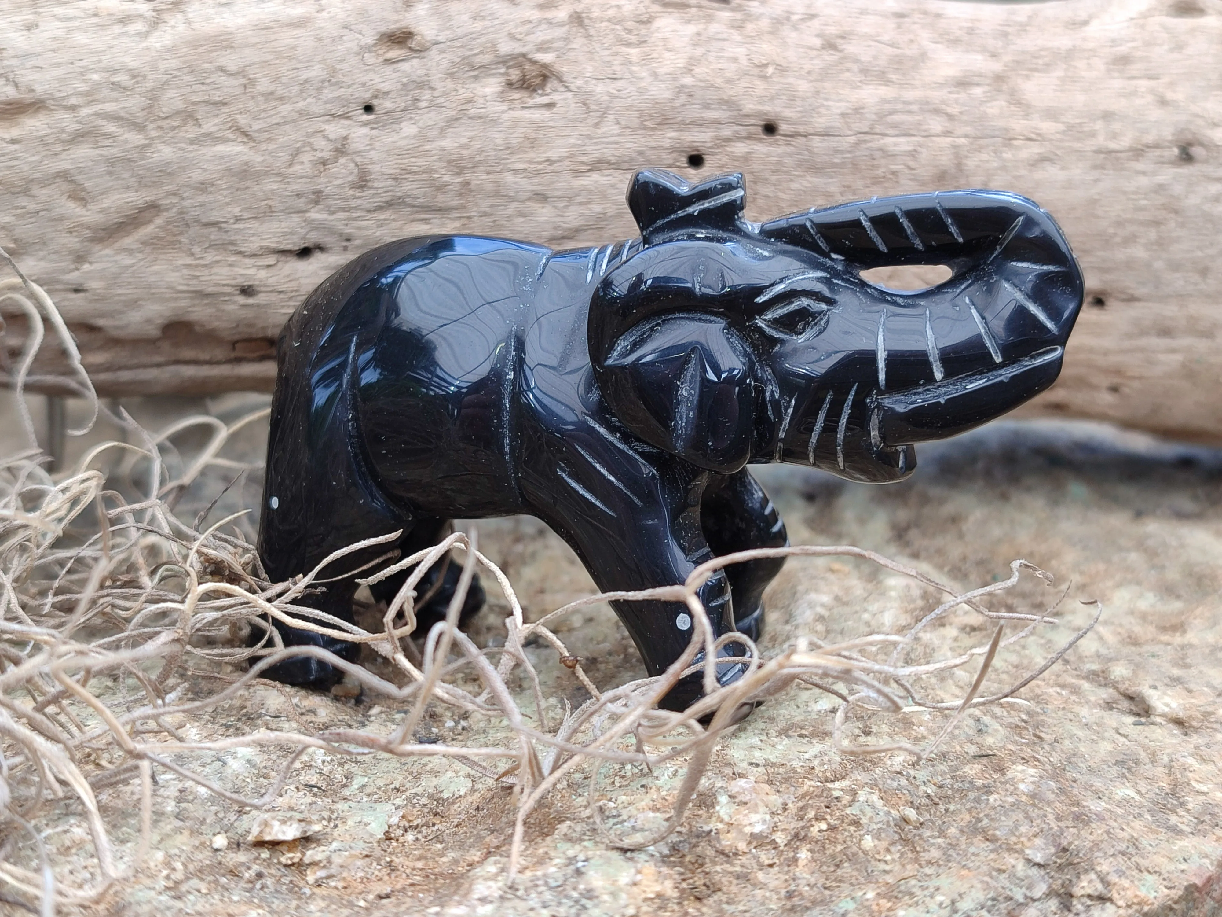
The estimate for the length of the polished black stone figurine is 10 cm.
